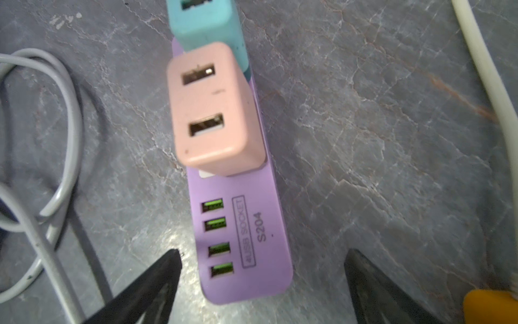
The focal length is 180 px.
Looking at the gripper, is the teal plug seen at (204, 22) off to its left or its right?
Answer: Left
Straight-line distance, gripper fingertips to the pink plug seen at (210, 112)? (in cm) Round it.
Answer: 7 centimeters
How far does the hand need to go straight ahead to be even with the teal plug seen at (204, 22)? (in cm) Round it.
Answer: 2 centimeters
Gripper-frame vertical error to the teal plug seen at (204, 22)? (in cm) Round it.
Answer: Up: 10 centimeters
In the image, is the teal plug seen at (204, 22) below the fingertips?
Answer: No
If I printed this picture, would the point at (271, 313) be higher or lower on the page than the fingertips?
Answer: Lower
